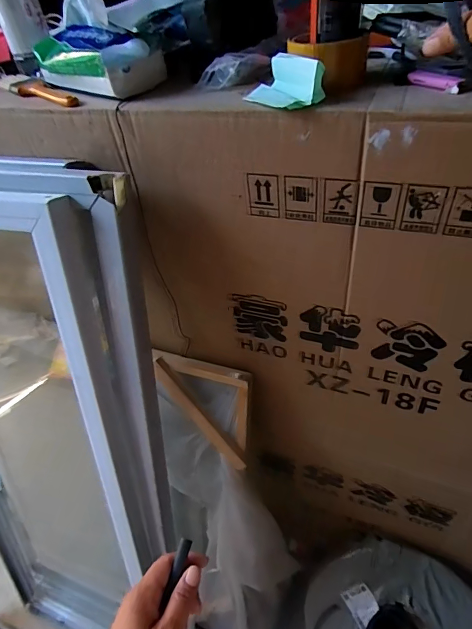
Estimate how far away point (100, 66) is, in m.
0.50
